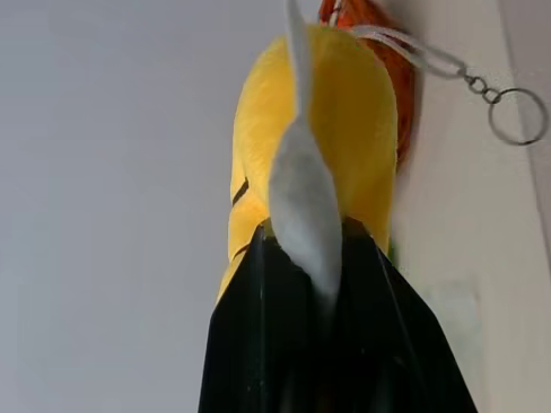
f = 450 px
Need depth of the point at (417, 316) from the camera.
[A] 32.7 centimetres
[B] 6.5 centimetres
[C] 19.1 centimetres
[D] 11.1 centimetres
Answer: [B]
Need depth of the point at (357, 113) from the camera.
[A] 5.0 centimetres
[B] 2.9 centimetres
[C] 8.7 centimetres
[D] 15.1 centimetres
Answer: [C]
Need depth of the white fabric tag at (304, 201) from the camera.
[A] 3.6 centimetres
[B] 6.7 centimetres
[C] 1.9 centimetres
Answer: [B]
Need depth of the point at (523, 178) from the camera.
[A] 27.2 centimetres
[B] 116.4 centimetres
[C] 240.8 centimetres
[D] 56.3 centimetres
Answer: [A]
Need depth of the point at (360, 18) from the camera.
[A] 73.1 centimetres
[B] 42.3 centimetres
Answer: [B]
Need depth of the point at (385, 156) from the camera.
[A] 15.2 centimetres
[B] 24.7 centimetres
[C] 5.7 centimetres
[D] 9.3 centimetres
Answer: [D]
